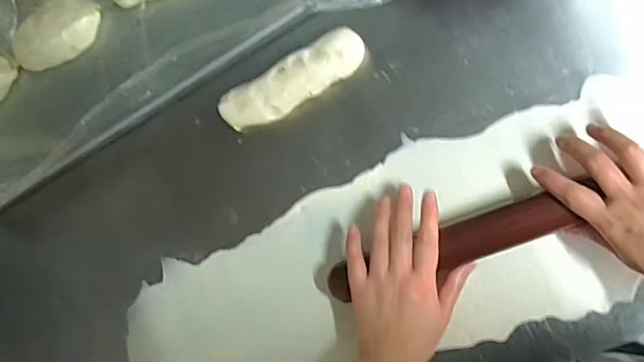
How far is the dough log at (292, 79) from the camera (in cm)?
50.1
